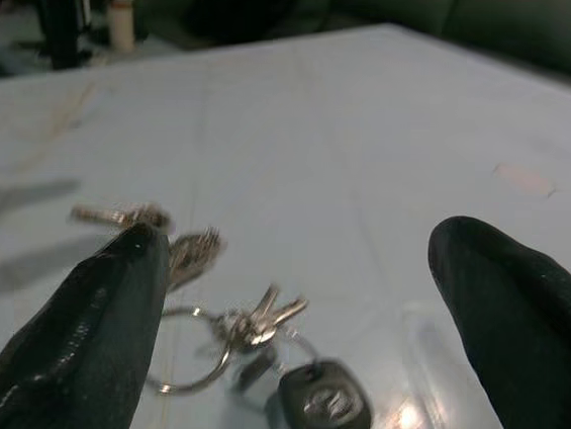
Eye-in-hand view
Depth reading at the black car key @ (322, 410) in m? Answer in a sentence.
The camera is separated from the black car key @ (322, 410) by 0.150 m.
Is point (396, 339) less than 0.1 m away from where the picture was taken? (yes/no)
No
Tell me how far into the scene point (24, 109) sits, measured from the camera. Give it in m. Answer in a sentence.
From the viewpoint of this photo, point (24, 109) is 0.312 m away.
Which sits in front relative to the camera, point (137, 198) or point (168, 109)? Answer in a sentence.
In this photo, of point (137, 198) and point (168, 109), the one closer to the camera is point (137, 198).
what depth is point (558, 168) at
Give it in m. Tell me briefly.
From the lens, point (558, 168) is about 0.406 m away.
